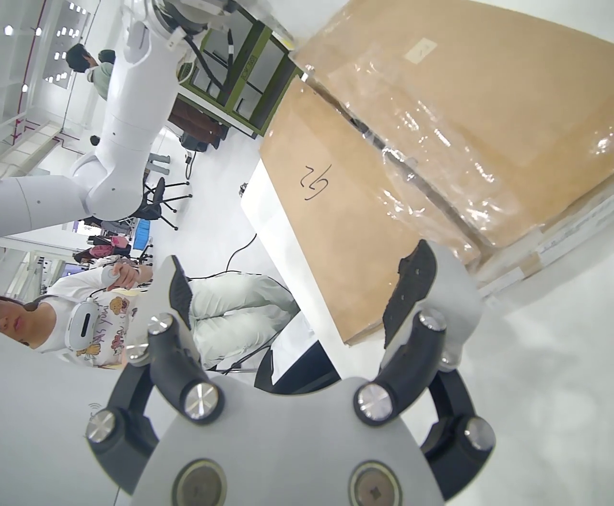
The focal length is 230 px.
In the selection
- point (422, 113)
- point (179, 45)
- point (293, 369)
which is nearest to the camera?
point (422, 113)

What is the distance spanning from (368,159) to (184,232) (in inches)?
124.87

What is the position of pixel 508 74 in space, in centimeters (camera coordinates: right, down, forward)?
(12.8, -10.3, 12.2)

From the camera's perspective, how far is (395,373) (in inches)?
2.57

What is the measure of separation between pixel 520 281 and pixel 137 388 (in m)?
0.319

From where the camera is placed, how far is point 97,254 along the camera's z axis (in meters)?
3.518

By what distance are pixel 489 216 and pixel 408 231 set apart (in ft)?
0.155

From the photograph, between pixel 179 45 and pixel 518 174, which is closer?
pixel 518 174

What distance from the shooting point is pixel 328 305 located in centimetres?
19.8

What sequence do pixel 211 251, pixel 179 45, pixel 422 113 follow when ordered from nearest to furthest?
pixel 422 113 < pixel 179 45 < pixel 211 251

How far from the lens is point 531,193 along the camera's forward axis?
0.347 ft

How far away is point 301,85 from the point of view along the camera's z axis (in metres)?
0.288

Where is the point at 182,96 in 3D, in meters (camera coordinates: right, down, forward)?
(-0.839, -1.070, 1.589)

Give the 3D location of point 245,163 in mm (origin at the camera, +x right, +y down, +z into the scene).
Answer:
(-502, -749, 2115)

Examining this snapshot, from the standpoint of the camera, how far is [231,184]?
223.7cm

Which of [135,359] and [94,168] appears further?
[94,168]

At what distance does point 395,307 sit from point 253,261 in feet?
5.409

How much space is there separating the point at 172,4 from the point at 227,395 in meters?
0.355

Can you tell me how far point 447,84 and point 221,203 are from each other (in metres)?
2.375

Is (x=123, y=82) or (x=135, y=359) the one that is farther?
(x=123, y=82)

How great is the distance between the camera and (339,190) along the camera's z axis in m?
0.211

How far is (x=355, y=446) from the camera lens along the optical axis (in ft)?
0.168

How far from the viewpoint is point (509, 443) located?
19.7 cm
